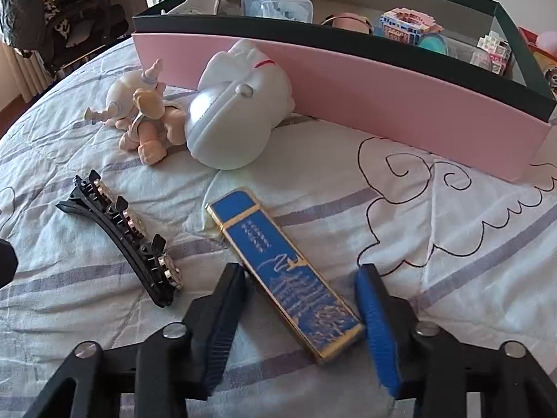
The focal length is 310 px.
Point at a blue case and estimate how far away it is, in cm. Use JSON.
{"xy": [324, 324], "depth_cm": 9.9}
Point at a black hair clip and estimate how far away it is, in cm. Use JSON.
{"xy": [91, 199], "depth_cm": 13.1}
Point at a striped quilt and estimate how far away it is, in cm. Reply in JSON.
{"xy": [542, 260], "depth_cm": 11.7}
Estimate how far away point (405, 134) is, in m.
0.165
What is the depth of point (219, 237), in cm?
13.2
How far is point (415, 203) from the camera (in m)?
0.142
